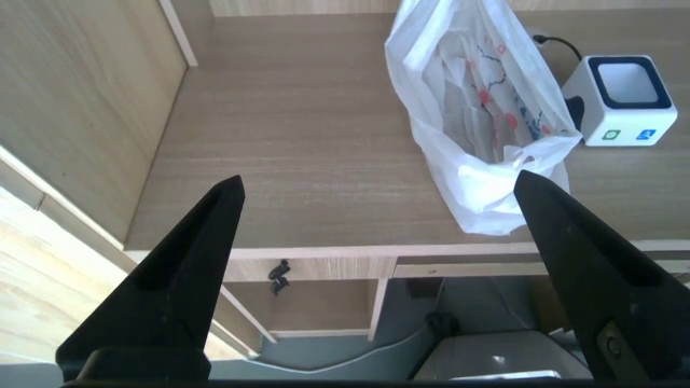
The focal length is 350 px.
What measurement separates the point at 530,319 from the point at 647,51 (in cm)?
74.5

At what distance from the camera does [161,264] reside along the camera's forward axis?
0.086 meters

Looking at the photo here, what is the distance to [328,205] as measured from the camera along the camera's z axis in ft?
1.419

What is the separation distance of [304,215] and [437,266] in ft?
0.689

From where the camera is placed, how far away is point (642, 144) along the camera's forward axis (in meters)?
0.476

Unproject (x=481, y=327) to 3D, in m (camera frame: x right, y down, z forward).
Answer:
(0.404, 0.355, 1.035)

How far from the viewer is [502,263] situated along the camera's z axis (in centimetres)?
50.4

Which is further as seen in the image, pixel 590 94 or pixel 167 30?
pixel 167 30

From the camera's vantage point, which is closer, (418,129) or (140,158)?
(418,129)

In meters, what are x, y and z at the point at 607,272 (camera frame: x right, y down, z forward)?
(0.062, 0.016, 0.083)

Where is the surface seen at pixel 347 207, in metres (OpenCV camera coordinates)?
(0.007, 0.004, 0.431)

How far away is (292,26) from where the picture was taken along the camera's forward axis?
0.639 meters

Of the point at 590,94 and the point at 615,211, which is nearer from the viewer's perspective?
the point at 615,211

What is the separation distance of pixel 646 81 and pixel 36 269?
78.4 cm

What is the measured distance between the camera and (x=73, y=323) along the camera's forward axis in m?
0.601

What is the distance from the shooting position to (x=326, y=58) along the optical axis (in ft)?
1.931

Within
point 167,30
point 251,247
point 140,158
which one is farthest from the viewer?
point 167,30

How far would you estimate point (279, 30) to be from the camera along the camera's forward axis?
631 mm

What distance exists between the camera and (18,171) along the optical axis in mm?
287

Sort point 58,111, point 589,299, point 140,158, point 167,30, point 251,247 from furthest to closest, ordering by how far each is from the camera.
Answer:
point 167,30
point 140,158
point 251,247
point 58,111
point 589,299

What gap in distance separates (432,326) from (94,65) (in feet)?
3.211

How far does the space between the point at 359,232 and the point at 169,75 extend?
1.193 ft

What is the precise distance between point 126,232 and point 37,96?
170 millimetres
